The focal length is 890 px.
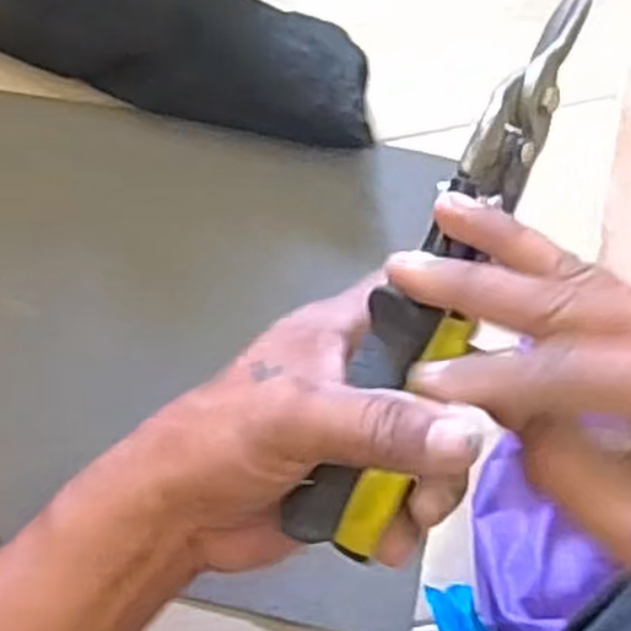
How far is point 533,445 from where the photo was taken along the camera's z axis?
302 millimetres

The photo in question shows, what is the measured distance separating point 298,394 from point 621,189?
555 millimetres

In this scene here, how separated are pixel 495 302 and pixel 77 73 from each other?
0.56m

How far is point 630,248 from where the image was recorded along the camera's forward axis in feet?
2.49

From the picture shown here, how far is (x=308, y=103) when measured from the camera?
70.6cm

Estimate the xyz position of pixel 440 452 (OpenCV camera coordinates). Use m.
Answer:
(0.038, 0.043, 0.286)

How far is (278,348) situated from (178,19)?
1.522ft

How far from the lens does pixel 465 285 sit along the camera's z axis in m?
0.30

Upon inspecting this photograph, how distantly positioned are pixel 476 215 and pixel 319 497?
112 mm

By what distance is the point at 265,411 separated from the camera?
0.975ft

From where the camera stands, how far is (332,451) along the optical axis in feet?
0.96

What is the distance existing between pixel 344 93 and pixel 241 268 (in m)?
0.20

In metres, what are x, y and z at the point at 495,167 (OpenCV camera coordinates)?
(0.066, -0.055, 0.345)

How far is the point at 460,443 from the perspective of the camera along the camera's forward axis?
0.28 m

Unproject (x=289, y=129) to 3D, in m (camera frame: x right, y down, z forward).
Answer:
(-0.023, -0.149, 0.718)

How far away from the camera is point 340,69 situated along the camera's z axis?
715 mm

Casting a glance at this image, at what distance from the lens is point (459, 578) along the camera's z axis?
0.71 metres
